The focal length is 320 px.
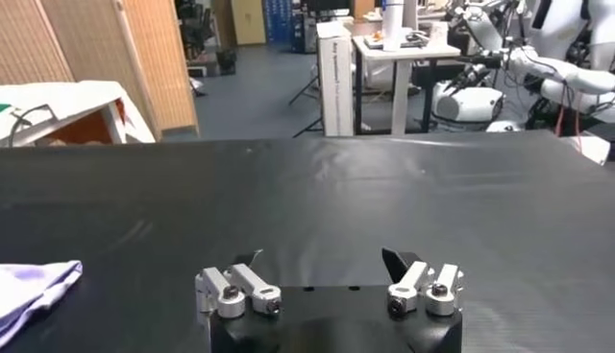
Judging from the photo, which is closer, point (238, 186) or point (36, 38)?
point (238, 186)

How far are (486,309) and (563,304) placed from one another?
6.3cm

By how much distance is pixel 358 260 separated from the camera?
31.3 cm

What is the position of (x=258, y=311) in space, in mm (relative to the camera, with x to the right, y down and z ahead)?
(-23, 59, 145)

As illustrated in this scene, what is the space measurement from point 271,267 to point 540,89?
6.113 feet

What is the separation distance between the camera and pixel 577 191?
0.384m

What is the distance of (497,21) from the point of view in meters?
2.246

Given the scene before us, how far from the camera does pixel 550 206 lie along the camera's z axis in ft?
1.191

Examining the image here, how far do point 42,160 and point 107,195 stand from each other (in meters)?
0.229

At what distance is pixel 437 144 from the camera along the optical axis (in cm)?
51.5

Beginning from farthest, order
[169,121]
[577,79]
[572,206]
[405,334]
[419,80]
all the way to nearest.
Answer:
[419,80], [169,121], [577,79], [572,206], [405,334]

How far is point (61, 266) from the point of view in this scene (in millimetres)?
302

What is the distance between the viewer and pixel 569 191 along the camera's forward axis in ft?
1.264

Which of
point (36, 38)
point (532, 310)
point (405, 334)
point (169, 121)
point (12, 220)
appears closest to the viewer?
point (405, 334)

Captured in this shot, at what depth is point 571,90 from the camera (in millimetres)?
1441

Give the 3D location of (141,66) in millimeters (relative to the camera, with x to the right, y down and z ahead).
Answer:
(-1152, -793, 2153)

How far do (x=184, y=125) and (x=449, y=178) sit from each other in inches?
103.63

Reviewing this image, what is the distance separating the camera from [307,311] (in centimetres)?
14.4

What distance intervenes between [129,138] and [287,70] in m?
3.847

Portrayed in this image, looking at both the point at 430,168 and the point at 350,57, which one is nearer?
the point at 430,168

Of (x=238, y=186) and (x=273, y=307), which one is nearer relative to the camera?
(x=273, y=307)

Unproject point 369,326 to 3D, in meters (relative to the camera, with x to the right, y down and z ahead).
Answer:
(0.025, 0.061, 0.132)

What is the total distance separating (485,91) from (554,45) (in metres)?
1.050
